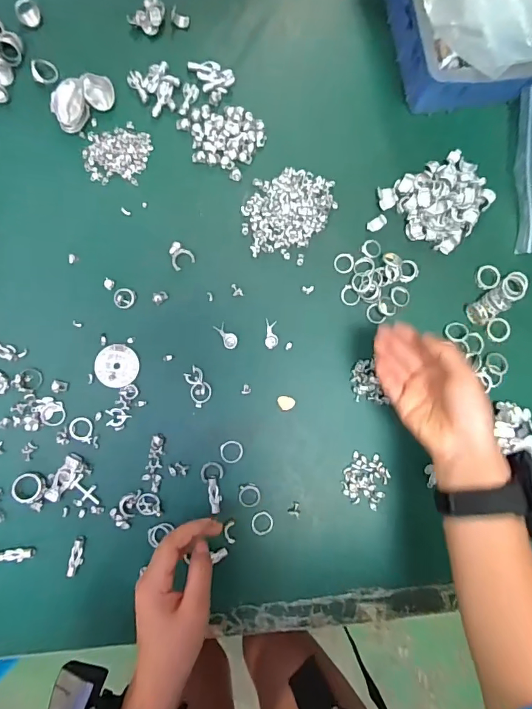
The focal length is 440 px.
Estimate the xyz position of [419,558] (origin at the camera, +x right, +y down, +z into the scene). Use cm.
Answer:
(15.6, 20.7, 44.8)

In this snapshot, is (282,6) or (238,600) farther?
(282,6)

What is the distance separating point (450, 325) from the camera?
469 millimetres

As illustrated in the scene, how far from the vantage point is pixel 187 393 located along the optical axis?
1.460ft

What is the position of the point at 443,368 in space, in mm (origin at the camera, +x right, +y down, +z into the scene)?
(146, 12, 362)

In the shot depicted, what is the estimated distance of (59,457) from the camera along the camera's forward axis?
42.8 cm

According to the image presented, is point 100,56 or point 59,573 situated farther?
point 100,56

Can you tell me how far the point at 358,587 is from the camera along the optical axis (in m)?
0.441

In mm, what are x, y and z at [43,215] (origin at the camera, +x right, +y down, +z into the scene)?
(-229, -143, 454)

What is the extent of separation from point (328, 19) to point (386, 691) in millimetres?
1392

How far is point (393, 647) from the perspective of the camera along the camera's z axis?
1142 millimetres

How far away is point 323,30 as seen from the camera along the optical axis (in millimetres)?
491

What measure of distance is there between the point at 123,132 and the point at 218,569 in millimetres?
456

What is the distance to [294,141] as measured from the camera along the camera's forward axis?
0.477 metres

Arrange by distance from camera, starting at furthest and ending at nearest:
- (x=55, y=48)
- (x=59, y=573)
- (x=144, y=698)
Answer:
(x=55, y=48)
(x=59, y=573)
(x=144, y=698)

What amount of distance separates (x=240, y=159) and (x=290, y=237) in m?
0.099

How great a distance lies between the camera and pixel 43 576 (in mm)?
416

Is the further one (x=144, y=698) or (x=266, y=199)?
(x=266, y=199)

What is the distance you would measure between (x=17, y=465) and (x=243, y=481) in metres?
0.218

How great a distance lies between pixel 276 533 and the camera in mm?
437

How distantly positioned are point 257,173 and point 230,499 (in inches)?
13.33

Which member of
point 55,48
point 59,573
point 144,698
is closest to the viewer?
point 144,698

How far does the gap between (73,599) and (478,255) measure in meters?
0.536
